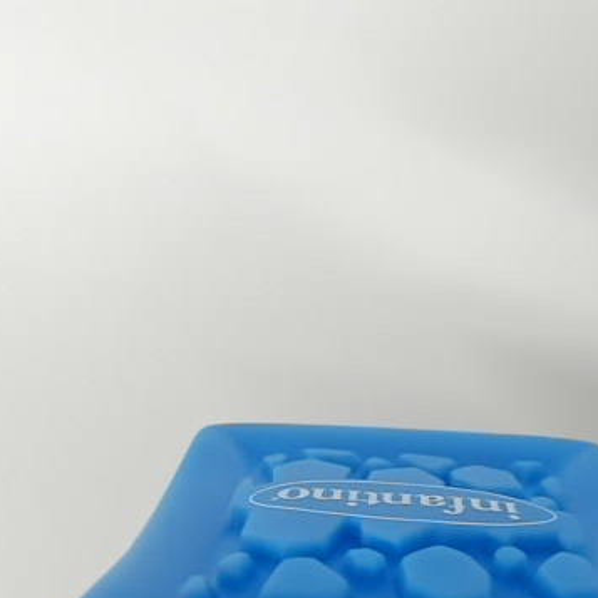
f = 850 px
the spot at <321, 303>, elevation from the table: 0.000 m
